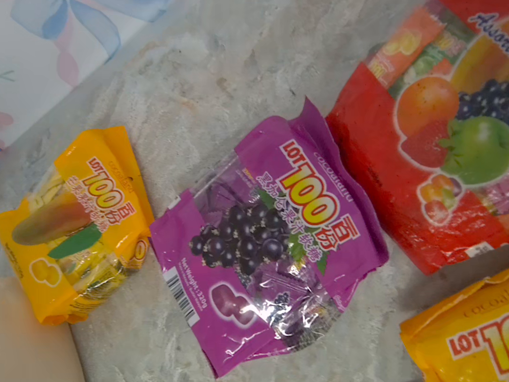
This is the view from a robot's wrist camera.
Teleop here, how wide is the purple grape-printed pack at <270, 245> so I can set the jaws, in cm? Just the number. 17
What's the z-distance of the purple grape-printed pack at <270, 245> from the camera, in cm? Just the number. 24
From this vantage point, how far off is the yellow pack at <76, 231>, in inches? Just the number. 13
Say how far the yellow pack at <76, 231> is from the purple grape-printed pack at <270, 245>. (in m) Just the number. 0.21
